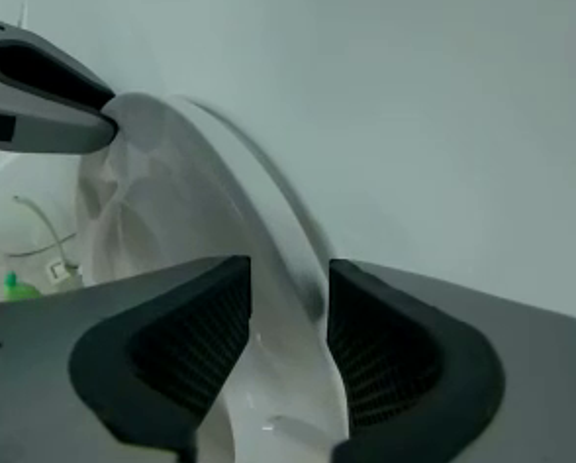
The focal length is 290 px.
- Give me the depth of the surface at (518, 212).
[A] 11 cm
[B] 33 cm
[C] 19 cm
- B
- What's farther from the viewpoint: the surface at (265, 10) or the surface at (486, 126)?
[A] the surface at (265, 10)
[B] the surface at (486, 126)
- A
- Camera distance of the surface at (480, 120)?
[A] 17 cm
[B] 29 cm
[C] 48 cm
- B
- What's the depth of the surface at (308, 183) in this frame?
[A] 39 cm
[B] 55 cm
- B
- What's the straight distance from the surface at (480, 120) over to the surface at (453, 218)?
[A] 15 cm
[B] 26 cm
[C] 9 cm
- A
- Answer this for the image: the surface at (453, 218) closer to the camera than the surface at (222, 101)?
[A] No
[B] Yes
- B
